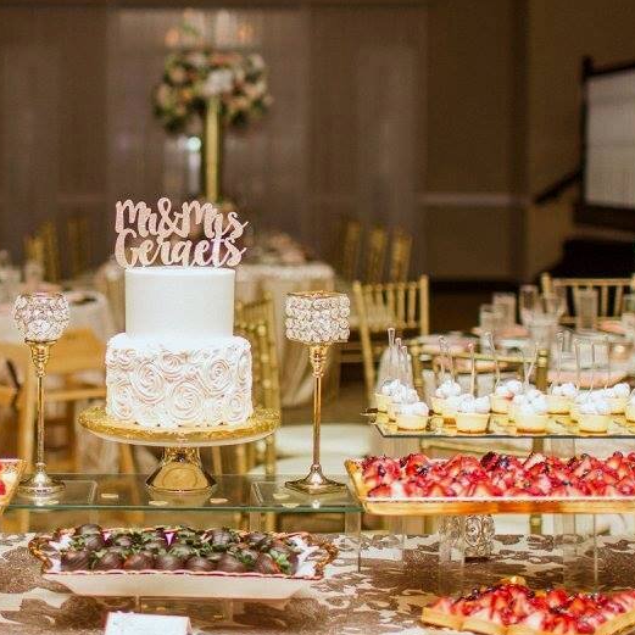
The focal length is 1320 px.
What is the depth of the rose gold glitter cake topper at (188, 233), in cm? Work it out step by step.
Opposite edges: (113, 228), (246, 229)
Real span ≈ 29.0 cm
Span in the image = √((246 - 113)² + (229 - 228)²) = 133 px
Depth = focal length · real span / span in the image = 1320 · 29.0 / 133 = 287.8 cm
